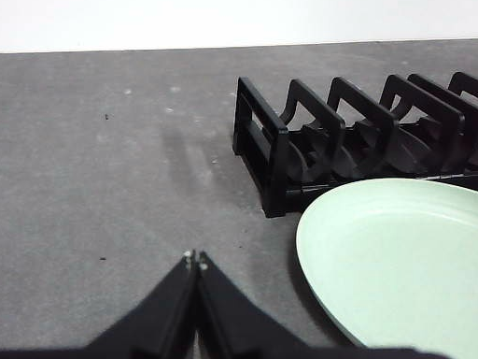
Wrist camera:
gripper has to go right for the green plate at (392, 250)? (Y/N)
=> Y.
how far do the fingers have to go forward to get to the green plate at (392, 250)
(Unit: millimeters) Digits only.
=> 162
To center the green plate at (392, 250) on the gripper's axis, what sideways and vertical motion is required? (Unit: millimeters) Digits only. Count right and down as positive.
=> 146, 86
